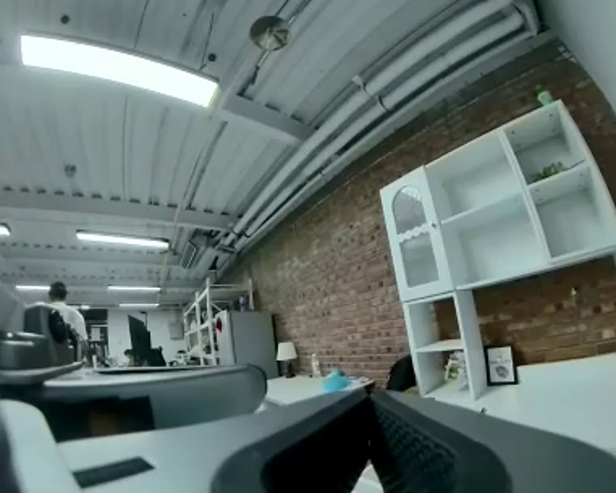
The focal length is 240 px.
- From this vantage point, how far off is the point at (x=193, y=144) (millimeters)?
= 2244
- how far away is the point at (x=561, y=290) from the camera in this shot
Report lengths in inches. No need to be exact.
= 28
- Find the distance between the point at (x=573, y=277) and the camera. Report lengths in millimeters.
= 672
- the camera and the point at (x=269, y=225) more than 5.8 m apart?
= no
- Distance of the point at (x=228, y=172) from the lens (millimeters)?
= 2699
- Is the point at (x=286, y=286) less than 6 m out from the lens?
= yes
